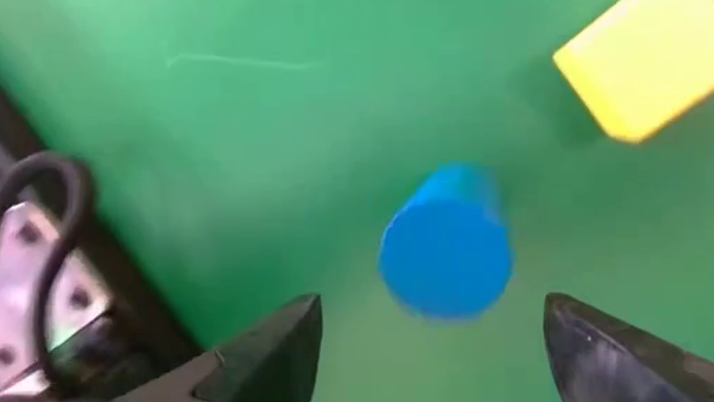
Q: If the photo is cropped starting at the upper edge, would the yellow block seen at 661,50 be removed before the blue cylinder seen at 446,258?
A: yes
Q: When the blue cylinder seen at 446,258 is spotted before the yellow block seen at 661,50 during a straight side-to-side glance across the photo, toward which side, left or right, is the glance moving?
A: right
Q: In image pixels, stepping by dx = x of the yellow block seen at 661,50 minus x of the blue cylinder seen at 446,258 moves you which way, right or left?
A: right
